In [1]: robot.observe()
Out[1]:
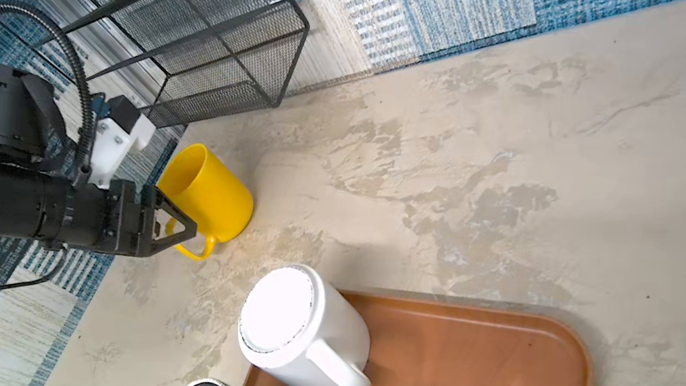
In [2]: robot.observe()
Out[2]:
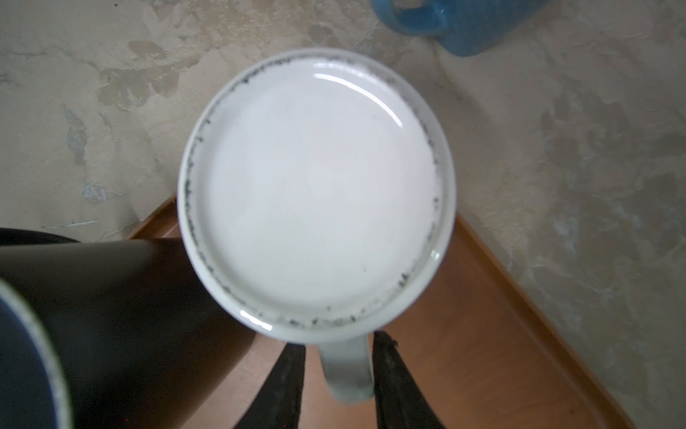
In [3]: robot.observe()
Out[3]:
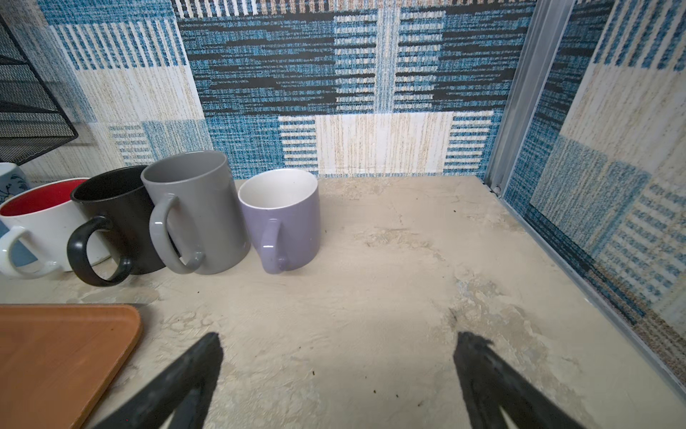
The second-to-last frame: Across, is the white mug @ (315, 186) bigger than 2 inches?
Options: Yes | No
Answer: Yes
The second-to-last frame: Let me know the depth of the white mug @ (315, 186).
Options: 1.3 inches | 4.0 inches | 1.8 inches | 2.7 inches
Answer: 2.7 inches
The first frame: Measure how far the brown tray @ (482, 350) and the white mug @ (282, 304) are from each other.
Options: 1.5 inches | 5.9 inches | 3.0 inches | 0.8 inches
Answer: 5.9 inches
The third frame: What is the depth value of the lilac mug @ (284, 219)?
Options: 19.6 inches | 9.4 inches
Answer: 9.4 inches
